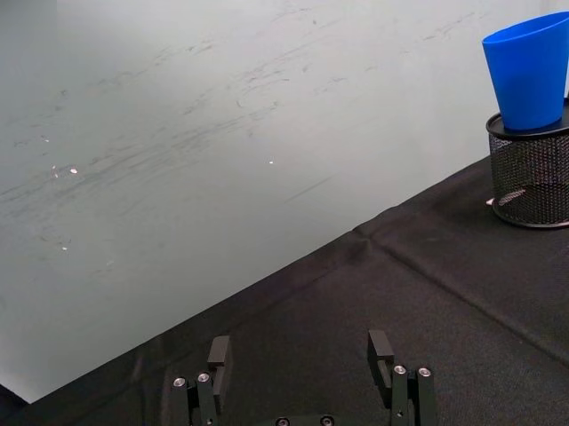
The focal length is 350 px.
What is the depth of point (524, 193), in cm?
32.0
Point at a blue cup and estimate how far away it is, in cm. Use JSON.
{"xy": [526, 53], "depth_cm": 27.0}
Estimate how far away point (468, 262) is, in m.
0.323
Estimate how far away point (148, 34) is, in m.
0.564
